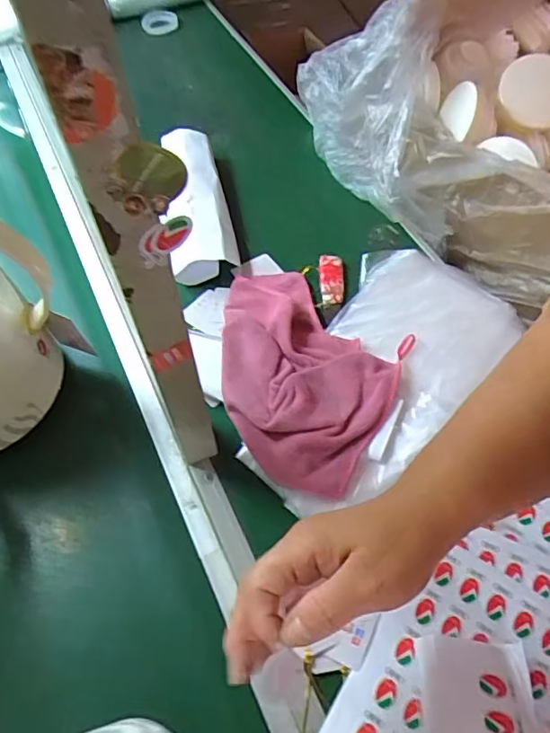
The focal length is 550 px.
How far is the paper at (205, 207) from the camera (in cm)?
66.8
